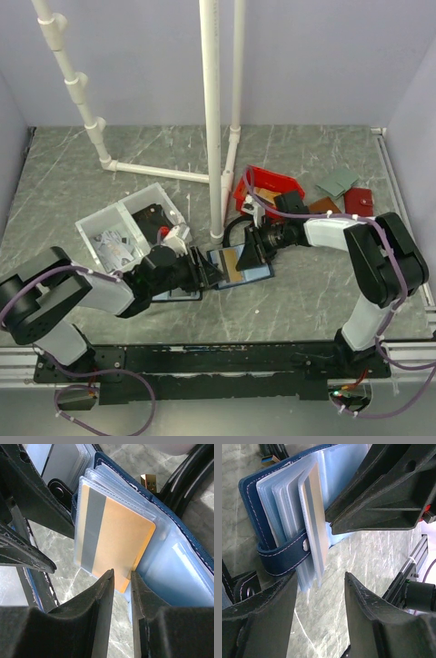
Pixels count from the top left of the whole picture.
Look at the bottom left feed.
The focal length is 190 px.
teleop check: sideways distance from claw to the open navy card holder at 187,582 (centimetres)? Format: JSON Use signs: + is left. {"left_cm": -3.7}
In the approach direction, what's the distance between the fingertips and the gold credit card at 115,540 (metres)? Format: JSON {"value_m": 0.011}
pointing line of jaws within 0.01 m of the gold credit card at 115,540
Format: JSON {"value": false}
